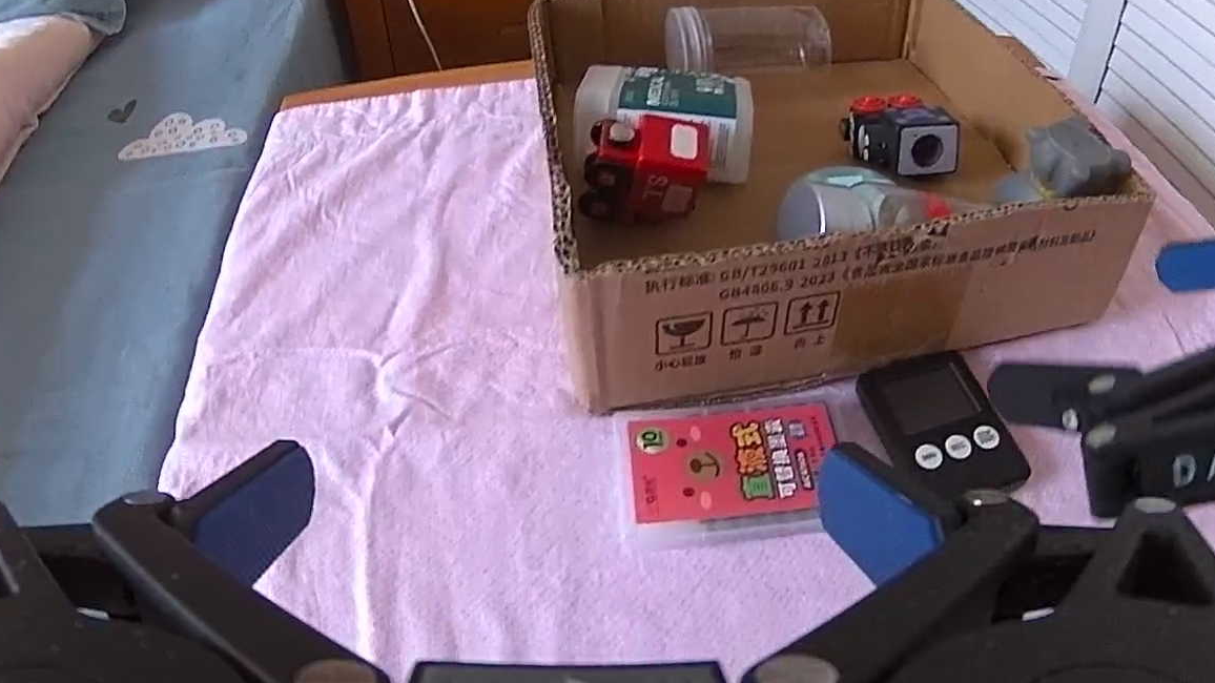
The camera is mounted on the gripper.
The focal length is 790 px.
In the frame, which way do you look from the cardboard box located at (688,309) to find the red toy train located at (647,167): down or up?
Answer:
up
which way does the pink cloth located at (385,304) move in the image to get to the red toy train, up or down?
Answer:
up
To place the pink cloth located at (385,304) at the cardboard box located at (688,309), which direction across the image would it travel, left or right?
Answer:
right
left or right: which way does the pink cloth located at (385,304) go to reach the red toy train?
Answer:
right
